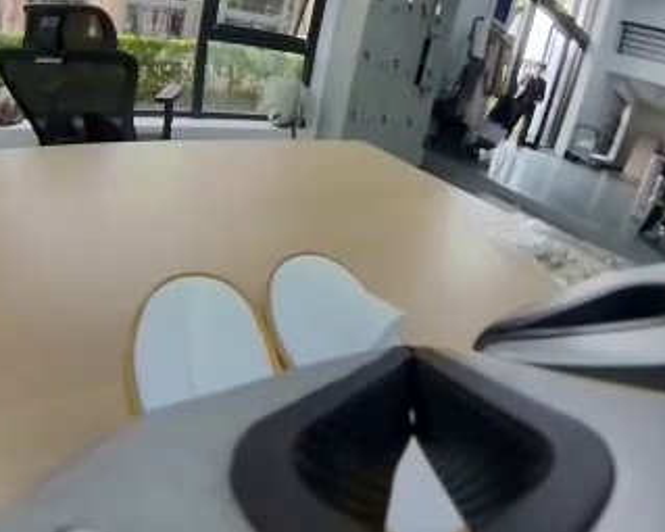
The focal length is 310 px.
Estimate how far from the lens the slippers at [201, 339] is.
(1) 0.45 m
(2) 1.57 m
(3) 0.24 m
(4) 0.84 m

(3)

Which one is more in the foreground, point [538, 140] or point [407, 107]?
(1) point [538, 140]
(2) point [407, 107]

(2)

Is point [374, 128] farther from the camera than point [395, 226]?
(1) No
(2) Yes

(2)

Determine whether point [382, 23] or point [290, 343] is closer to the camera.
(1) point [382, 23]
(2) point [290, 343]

(2)

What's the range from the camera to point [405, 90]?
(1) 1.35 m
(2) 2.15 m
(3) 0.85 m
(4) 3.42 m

(2)

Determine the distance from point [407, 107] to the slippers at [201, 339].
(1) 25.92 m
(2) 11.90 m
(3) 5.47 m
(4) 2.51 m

(4)

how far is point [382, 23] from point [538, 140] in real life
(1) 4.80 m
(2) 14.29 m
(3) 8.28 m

(1)

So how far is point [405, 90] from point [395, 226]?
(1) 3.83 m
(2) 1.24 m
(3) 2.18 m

(3)

